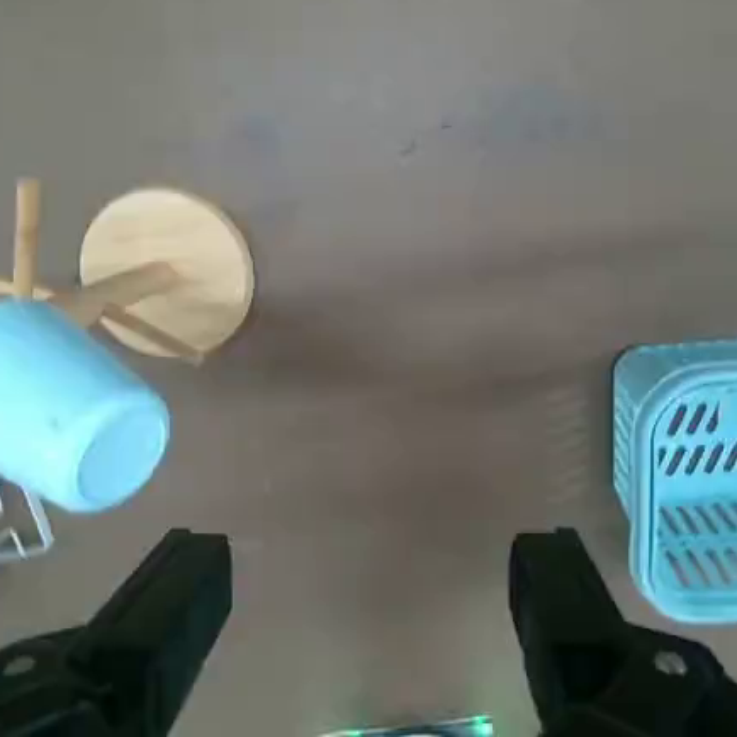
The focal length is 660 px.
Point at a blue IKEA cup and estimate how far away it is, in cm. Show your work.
Position in the image: (16, 389)
Opposite edges: (3, 478), (82, 332)
Apparent size = sqrt((82 - 3)**2 + (478 - 332)**2) = 166 px
Actual size ~ 6.8 cm
Depth = focal length * actual size / apparent size = 660 * 6.8 / 166 = 27.0 cm
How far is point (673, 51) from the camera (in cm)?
52.8
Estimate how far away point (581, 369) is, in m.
0.597
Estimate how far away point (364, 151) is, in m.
0.548
